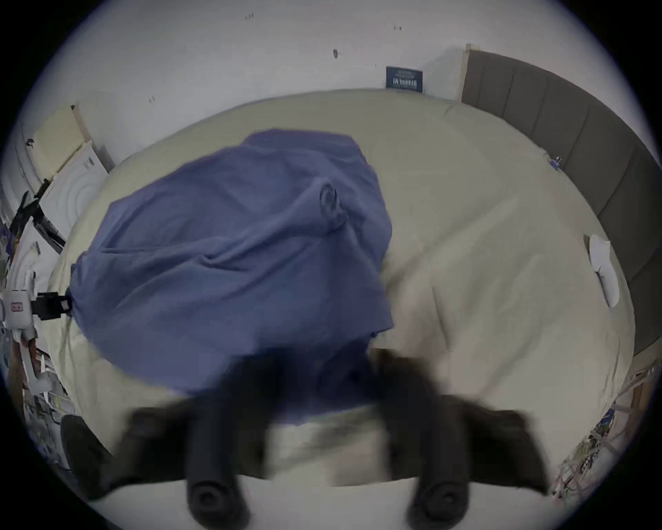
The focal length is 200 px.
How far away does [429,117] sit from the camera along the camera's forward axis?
0.346m

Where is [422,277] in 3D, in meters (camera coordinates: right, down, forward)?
(0.073, 0.010, 0.146)

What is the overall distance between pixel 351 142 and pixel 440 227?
228 millimetres

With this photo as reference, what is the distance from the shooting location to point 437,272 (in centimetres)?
14.7

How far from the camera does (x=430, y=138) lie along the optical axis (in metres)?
0.272

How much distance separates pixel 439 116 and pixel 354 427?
24.30 inches

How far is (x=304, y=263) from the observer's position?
0.657ft

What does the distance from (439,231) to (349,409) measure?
0.177 m

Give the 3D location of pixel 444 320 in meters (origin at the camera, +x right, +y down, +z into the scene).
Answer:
(0.085, 0.041, 0.127)

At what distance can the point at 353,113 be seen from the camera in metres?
0.370

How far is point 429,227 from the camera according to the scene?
0.171m

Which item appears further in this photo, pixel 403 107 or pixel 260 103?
pixel 260 103

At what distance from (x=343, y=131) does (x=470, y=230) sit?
0.272 m

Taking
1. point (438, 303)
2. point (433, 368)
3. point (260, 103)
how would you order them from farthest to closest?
point (260, 103)
point (438, 303)
point (433, 368)

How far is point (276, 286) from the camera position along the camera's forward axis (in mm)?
192

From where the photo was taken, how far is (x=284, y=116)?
39.9 centimetres

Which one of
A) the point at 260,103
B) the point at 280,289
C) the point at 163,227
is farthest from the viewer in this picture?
the point at 260,103

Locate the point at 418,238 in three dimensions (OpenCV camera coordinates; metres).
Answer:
(0.079, -0.024, 0.165)

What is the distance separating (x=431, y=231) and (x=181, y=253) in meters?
0.302

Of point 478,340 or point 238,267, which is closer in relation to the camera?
point 478,340

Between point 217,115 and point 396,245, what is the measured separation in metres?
0.995

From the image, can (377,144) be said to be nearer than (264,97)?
Yes

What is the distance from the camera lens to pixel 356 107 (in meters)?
0.399
